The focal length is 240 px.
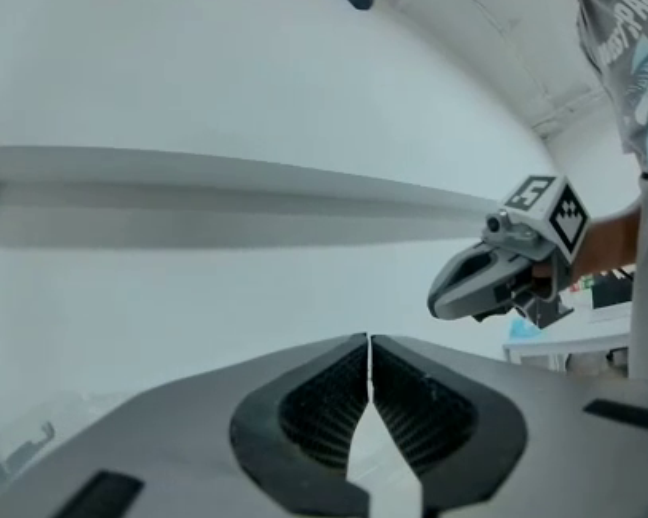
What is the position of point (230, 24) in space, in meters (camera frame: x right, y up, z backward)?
(-0.258, 0.537, -0.406)

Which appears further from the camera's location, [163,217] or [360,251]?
[360,251]

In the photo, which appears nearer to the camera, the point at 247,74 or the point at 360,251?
the point at 247,74

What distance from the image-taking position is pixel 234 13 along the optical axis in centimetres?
41.1

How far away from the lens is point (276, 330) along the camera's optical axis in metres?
0.557

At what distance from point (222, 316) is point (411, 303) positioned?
1.746ft

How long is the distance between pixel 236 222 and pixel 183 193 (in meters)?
0.130

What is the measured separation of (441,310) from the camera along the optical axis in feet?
0.641

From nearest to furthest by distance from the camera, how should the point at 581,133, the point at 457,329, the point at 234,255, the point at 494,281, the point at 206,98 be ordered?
the point at 494,281 → the point at 206,98 → the point at 234,255 → the point at 457,329 → the point at 581,133

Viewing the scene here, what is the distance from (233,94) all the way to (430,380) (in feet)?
1.785

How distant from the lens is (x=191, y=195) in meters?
0.493

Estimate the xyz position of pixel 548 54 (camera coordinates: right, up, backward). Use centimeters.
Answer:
(194.4, 175.4, -104.9)

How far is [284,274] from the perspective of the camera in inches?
22.73

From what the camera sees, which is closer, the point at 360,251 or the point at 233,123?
the point at 233,123

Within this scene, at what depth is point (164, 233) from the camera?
1.530 ft

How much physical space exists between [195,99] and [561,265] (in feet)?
1.934

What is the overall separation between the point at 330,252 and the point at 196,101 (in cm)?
45.3

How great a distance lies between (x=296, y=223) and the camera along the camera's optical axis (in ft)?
1.958

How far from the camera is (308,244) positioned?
605 mm

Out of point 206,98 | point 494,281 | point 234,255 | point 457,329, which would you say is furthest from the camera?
point 457,329

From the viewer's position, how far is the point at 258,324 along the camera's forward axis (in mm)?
543

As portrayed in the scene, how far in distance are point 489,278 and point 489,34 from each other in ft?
7.280

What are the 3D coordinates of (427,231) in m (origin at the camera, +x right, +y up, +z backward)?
(0.366, 0.089, -0.797)
